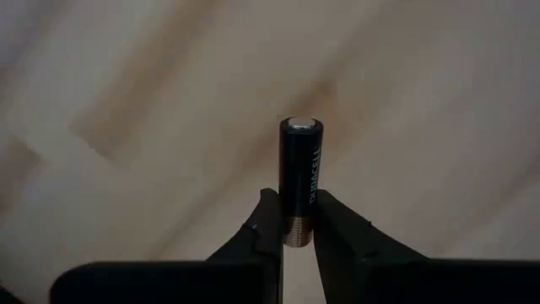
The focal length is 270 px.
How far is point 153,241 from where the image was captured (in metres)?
0.185

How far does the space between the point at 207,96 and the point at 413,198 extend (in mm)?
143

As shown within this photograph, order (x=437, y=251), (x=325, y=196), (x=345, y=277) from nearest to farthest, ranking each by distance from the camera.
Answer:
(x=345, y=277) < (x=325, y=196) < (x=437, y=251)

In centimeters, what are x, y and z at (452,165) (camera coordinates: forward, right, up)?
(16.6, 11.1, -0.6)

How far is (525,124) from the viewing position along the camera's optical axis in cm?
15.9

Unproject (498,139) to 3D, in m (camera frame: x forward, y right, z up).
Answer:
(0.162, 0.136, 0.009)

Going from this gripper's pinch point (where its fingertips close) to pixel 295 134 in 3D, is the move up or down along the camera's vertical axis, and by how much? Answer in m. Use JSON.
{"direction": "up", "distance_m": 0.025}

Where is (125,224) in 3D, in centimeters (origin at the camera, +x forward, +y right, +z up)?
(18.3, -9.9, -4.7)

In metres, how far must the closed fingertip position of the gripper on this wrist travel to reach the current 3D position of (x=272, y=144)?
0.065

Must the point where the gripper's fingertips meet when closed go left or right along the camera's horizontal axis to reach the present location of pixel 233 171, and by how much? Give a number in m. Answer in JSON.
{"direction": "left", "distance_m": 0.034}

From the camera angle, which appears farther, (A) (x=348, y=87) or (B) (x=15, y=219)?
(B) (x=15, y=219)

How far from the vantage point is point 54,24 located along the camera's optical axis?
159 mm

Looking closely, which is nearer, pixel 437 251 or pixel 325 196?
pixel 325 196

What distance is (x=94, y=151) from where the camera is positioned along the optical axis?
0.174 metres

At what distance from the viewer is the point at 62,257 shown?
19.0 cm

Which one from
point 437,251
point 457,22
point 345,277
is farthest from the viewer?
point 437,251

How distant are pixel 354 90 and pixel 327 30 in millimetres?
37

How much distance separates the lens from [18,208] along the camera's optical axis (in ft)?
0.604

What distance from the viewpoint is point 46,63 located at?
16.4cm

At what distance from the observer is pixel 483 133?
162 millimetres

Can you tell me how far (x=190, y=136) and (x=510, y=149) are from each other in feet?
0.637

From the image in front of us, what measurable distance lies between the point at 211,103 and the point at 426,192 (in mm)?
144

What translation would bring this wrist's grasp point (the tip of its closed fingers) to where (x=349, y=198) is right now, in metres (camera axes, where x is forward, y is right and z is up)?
(0.064, 0.039, -0.008)

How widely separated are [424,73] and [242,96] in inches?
4.19

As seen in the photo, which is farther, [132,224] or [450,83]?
[132,224]

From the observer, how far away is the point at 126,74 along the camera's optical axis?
0.164 m

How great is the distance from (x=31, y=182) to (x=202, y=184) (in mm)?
116
